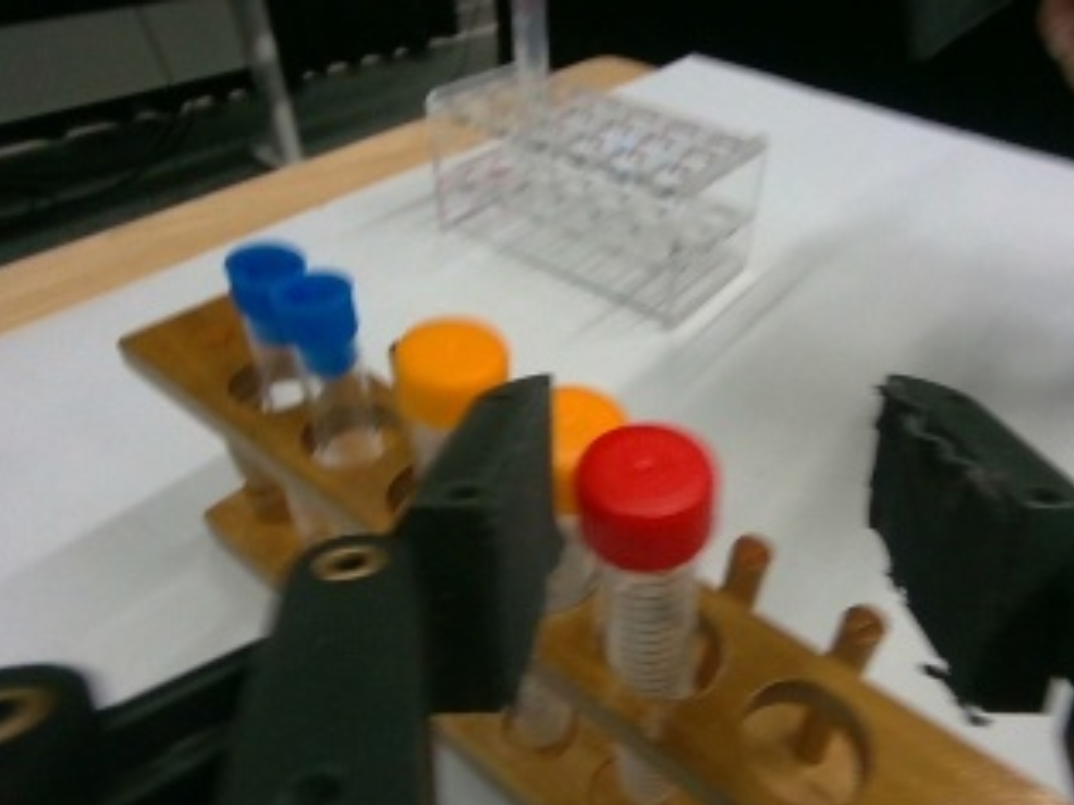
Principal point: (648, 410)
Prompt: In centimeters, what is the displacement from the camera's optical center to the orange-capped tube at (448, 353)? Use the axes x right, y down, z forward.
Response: (-3.7, -1.1, 13.6)

